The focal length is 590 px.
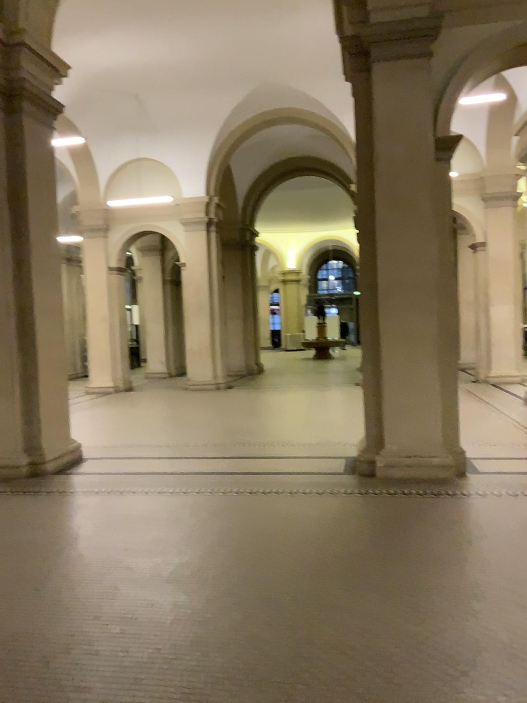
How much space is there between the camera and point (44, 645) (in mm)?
2801

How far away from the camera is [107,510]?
4773 millimetres

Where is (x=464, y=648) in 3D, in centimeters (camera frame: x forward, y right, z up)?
(265, 91, -138)

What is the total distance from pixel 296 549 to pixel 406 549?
72 cm

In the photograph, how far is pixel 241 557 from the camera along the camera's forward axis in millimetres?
3764

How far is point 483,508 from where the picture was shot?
4.61 meters

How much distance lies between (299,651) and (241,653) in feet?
0.86

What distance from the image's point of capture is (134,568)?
365 centimetres

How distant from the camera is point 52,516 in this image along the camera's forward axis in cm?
470

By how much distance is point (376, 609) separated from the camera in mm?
3027

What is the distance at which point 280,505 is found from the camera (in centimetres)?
482

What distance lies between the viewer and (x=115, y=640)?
2822 mm

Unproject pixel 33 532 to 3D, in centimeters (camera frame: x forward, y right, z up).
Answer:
(436, -171, -141)

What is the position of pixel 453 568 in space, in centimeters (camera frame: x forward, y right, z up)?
(351, 114, -135)
